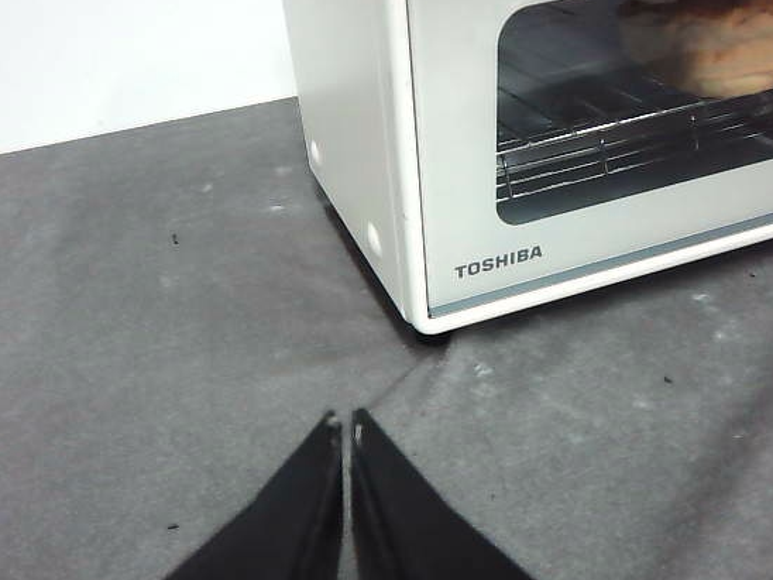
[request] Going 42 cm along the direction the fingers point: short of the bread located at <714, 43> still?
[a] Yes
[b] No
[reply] b
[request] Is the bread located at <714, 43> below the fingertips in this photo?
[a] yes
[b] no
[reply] b
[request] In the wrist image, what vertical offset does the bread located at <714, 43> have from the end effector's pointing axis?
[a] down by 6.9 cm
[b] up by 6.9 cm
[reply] b
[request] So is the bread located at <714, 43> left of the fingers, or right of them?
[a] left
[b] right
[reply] b
